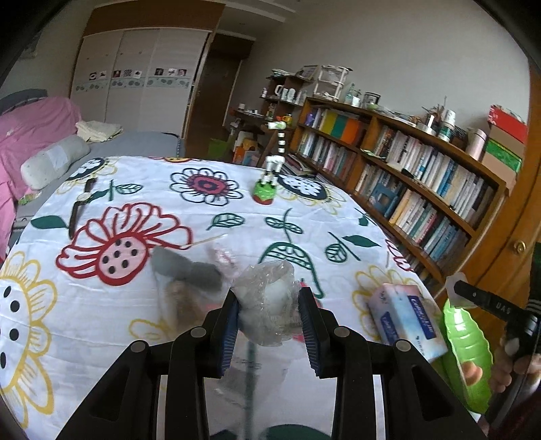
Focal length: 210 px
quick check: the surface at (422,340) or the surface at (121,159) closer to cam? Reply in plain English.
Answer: Of the two, the surface at (422,340) and the surface at (121,159), the one nearest the camera is the surface at (422,340).
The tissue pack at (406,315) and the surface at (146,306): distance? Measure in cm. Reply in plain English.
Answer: The distance separating the tissue pack at (406,315) and the surface at (146,306) is roughly 29.9 centimeters.
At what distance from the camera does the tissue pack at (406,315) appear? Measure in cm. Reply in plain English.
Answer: The z-distance from the camera to the tissue pack at (406,315) is 20.9 centimeters.
